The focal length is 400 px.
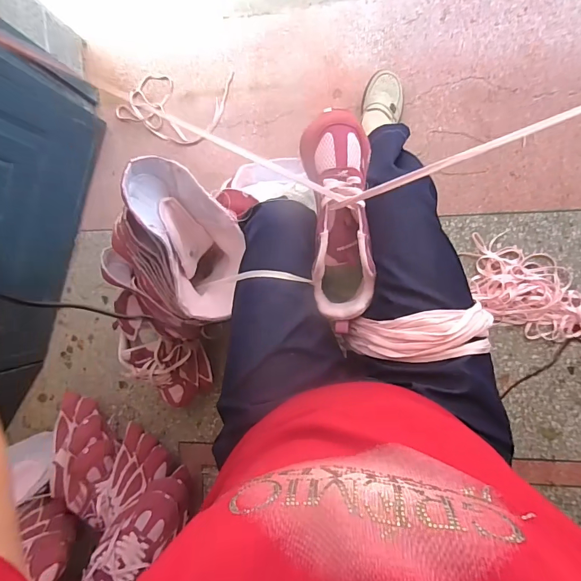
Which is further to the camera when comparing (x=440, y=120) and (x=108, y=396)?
(x=108, y=396)

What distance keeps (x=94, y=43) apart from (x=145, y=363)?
2.919ft

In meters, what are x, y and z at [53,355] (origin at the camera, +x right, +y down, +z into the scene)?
(-0.634, 0.174, 1.079)

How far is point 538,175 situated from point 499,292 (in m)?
0.281

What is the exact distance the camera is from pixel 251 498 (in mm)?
231

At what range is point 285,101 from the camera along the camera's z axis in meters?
0.977

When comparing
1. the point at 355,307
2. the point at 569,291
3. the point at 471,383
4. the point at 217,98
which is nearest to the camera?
the point at 471,383

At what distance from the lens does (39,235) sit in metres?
0.896

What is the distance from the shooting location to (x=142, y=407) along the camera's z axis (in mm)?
1053

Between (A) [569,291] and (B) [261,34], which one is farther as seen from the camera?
(B) [261,34]

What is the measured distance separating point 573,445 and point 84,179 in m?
1.290

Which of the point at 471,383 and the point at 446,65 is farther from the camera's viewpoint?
the point at 446,65

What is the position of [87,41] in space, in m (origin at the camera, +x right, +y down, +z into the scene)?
(-0.546, -0.670, 1.083)

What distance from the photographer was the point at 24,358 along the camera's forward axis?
1031mm

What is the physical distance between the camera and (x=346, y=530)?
204 mm

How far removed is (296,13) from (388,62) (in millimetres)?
265

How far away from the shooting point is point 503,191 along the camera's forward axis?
0.895 m

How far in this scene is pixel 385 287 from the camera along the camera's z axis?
51.5 cm

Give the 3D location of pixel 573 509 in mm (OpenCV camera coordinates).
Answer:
(634, 490, 901)

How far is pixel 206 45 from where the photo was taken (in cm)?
104.2

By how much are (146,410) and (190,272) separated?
57.5 cm

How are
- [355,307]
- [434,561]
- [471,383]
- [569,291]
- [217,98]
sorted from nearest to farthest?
1. [434,561]
2. [471,383]
3. [355,307]
4. [569,291]
5. [217,98]

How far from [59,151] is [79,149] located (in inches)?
2.33
